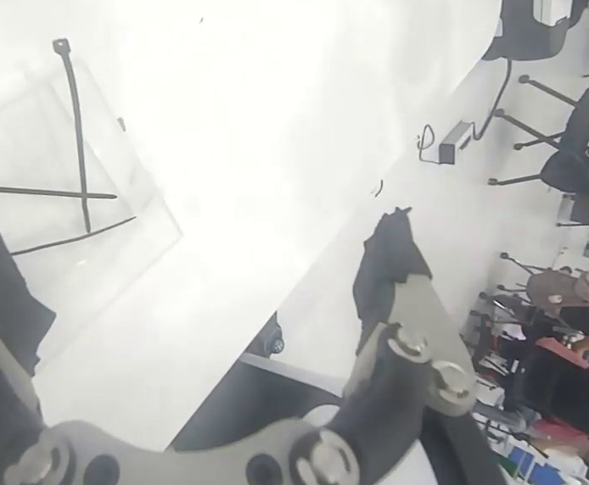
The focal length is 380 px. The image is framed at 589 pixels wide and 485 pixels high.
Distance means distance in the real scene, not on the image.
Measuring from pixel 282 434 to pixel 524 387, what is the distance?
13.215ft

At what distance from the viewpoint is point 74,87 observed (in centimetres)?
15.0

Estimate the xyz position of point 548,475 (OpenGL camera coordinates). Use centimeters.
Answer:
(240.3, -230.4, -495.5)

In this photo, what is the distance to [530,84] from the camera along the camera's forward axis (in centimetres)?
297.2

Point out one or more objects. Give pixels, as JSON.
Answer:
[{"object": "clear colourless plastic tray", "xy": [131, 167]}, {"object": "thin black plastic zip ties", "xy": [75, 125]}]

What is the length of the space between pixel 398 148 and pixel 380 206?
5.278ft

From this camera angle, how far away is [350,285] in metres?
2.027

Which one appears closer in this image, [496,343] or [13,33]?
[13,33]

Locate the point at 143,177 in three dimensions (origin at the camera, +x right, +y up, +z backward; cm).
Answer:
(-8.4, 3.6, -19.4)

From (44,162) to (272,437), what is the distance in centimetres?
15.4

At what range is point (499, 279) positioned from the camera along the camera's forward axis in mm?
4147

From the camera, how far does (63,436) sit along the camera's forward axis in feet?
0.186

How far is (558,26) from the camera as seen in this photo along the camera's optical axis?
1967 millimetres

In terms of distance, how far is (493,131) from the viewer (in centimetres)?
287.1

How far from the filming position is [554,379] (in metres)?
3.429

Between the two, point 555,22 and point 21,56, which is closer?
point 21,56

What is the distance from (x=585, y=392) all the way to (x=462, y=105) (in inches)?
85.82

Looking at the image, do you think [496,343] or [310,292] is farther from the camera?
[496,343]
